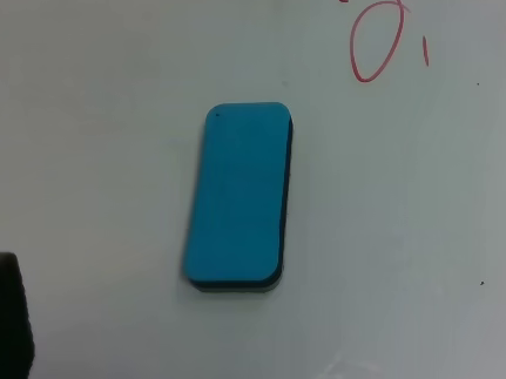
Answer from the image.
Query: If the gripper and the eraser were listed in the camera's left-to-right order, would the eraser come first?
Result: yes
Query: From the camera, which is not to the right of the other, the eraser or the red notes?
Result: the eraser
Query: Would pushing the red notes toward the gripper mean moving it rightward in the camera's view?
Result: no
